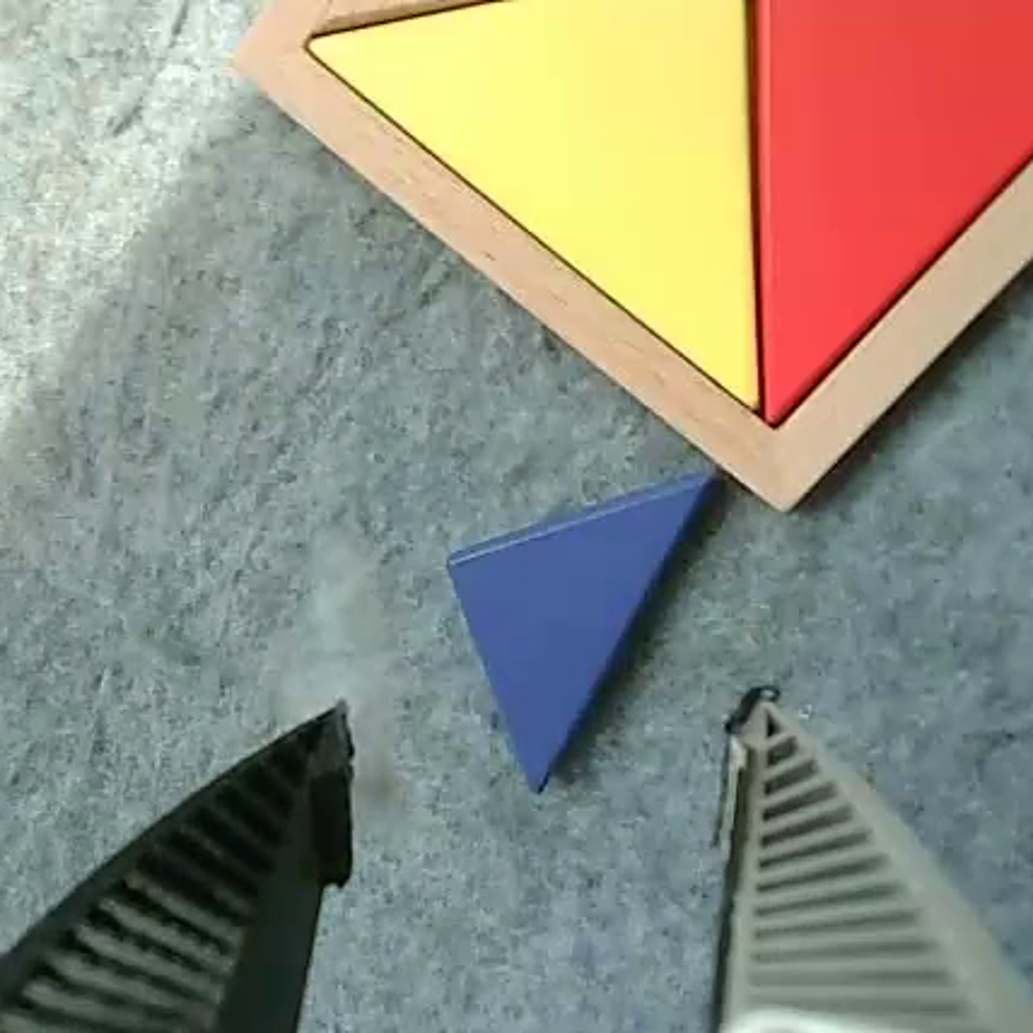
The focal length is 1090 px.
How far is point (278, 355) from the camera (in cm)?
20.0
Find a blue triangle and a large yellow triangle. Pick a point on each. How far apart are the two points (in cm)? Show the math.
Blue triangle: pixel (549, 592), depth ≈ 18.8 cm
Large yellow triangle: pixel (592, 114), depth ≈ 17.0 cm
Difference across the image ≈ 7.5 cm
Depth difference = 18.8 - 17.0 = 1.8 cm
Distance = √(difference across the image² + depth difference²) = √(7.5² + 1.8²) = 7.7 cm
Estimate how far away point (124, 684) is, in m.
0.22
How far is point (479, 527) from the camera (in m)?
0.20
